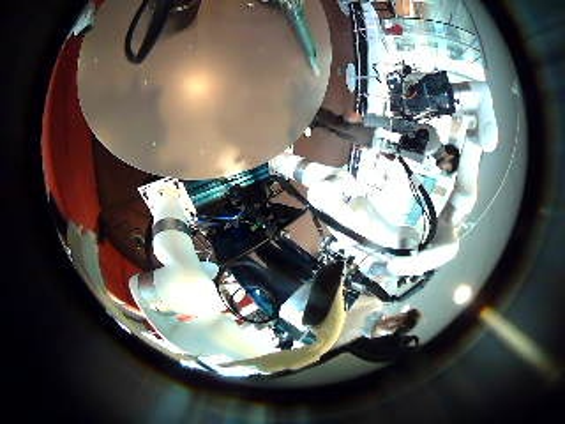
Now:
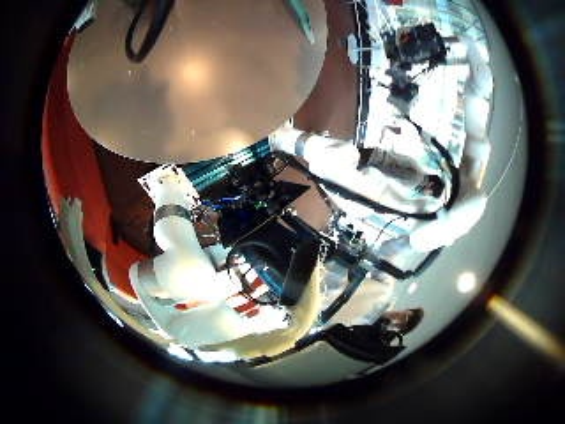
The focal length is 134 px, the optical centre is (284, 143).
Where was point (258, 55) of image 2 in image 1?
[268, 84]
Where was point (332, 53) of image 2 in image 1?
[332, 82]
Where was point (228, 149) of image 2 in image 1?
[230, 170]
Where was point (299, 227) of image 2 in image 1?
[293, 249]
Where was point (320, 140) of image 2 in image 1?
[319, 169]
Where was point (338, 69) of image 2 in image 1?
[335, 96]
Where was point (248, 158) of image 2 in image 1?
[247, 179]
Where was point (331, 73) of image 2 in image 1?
[329, 99]
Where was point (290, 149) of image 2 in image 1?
[289, 173]
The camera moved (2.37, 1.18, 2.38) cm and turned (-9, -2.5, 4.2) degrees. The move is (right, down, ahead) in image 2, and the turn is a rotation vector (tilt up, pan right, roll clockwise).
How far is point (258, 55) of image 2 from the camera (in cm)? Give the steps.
Same point in image 1: (268, 84)
Lens distortion: too large to triangulate
Estimated depth ≈ 32.0 cm
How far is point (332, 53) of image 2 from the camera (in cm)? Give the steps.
Same point in image 1: (332, 82)
Lens distortion: too large to triangulate
Estimated depth ≈ 169.4 cm
